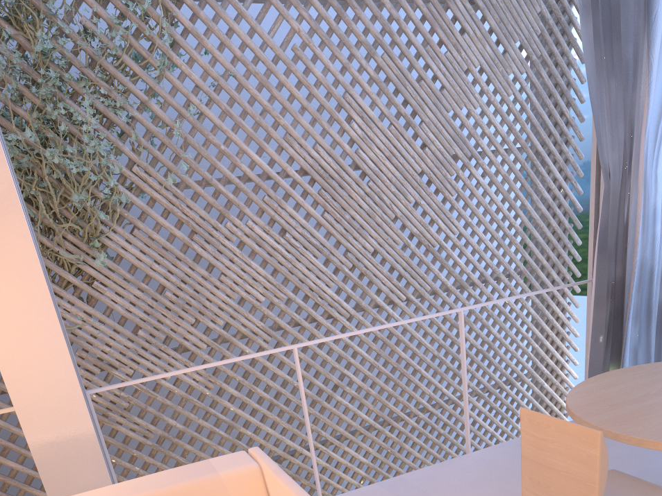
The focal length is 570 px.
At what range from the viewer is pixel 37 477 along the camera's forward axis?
262 centimetres

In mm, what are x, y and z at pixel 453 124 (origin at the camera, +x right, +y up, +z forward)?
(728, 675, 3939)

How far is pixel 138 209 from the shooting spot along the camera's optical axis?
169 inches

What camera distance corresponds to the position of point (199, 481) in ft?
3.48

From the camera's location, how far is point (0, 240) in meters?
1.29

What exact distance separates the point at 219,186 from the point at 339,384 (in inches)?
49.6

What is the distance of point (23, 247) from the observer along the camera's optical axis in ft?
4.29

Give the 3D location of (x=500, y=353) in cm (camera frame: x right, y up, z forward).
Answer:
(121, -71, 413)

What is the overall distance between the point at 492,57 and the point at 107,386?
11.0 ft

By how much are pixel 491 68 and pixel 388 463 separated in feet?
8.12

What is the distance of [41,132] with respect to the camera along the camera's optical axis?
2824 mm

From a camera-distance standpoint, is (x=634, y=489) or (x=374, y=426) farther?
(x=374, y=426)

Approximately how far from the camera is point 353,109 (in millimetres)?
3619

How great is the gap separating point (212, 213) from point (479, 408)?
238 centimetres

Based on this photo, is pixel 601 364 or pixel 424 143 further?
pixel 424 143

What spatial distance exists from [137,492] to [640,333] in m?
1.69

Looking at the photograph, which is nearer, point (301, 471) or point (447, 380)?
point (301, 471)

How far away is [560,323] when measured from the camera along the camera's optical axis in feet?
14.8

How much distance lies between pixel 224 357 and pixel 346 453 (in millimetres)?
1037

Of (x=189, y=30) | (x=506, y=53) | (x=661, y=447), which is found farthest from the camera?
(x=506, y=53)

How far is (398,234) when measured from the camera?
3728 millimetres

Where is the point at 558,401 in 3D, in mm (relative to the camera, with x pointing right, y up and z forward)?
(1817, -1143, 4450)

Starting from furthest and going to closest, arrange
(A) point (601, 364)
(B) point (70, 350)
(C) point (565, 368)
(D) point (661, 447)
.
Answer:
1. (C) point (565, 368)
2. (A) point (601, 364)
3. (B) point (70, 350)
4. (D) point (661, 447)
